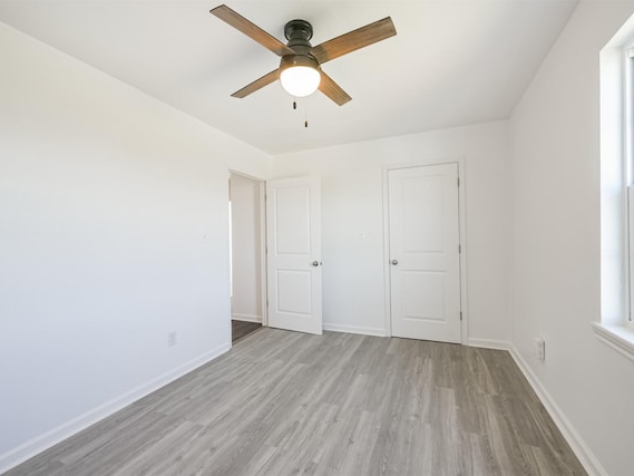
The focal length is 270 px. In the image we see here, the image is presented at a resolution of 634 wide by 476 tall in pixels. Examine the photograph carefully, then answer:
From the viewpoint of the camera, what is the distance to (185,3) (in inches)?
54.7

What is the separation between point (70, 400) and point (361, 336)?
2717 mm

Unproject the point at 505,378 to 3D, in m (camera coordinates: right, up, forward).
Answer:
(1.58, -1.18, 2.30)

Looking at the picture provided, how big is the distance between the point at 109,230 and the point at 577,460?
10.4ft

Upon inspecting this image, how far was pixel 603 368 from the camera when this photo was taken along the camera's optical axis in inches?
50.1

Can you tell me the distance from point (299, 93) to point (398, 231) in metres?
2.23

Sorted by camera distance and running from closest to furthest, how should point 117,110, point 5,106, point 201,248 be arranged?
point 5,106 < point 117,110 < point 201,248

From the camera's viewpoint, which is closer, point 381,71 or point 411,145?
point 381,71

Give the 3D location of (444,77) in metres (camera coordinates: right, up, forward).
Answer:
(0.96, 1.21, 2.07)

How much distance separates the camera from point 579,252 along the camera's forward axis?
1462 millimetres

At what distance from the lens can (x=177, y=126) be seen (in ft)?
8.26

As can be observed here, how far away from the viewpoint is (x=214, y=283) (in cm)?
288

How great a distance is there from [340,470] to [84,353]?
177cm

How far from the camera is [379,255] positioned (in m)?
3.40

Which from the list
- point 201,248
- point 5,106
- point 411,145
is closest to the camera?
point 5,106

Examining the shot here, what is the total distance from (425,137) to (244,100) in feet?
6.75

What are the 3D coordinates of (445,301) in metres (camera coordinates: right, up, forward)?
(1.46, -0.72, 3.12)

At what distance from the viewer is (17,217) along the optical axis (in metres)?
1.54

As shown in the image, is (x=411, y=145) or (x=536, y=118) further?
(x=411, y=145)

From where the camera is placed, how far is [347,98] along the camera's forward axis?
6.06 feet

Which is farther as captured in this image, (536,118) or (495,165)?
(495,165)

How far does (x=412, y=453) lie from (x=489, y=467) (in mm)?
378

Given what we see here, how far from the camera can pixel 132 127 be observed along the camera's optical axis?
84.6 inches
